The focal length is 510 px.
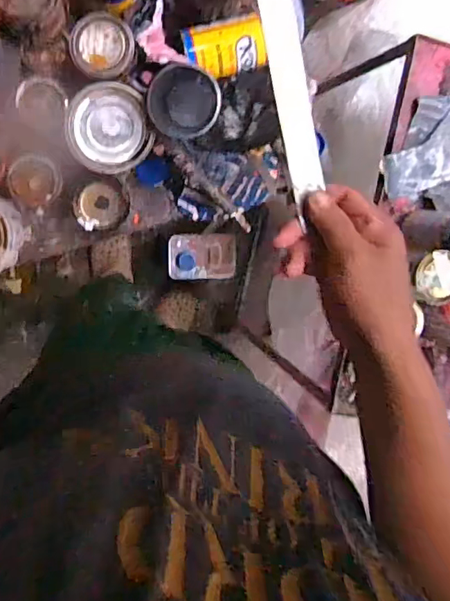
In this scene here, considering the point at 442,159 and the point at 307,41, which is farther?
the point at 307,41

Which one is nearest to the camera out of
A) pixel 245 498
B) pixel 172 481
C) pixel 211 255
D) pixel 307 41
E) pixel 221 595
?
pixel 221 595

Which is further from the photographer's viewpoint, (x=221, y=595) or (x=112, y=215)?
(x=112, y=215)

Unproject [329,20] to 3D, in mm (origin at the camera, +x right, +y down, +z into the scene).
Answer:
(291, -781, 1350)

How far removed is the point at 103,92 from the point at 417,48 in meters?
0.522

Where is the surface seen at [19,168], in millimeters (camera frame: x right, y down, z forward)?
(-258, -165, 591)

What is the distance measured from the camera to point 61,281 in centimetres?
139.5

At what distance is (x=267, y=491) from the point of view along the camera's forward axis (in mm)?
372

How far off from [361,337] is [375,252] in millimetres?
66

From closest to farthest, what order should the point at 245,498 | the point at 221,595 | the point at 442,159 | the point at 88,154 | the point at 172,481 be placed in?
the point at 221,595
the point at 172,481
the point at 245,498
the point at 88,154
the point at 442,159

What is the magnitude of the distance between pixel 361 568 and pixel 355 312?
15.9 cm

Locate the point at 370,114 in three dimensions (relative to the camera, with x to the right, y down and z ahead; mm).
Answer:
(295, -385, 1032)

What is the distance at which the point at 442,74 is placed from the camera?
800mm

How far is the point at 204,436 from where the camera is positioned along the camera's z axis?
36.8 centimetres

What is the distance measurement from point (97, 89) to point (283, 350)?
0.778 metres

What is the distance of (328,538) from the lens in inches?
13.66

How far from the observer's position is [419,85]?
31.25 inches

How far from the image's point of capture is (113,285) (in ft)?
4.570

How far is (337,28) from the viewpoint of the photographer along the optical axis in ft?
4.488

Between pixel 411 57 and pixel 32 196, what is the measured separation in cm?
61.2

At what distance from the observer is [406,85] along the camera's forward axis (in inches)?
31.10

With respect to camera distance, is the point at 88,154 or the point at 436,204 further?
the point at 436,204

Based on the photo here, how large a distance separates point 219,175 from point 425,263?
305 millimetres
